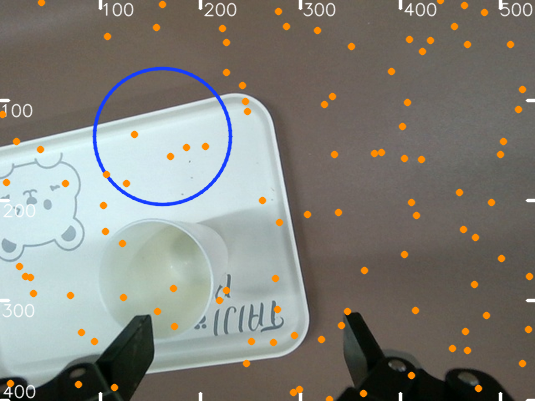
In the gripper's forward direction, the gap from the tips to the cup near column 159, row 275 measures 5in.
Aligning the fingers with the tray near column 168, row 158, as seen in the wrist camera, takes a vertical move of 3in up.
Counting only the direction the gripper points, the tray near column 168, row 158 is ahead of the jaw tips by 5in.
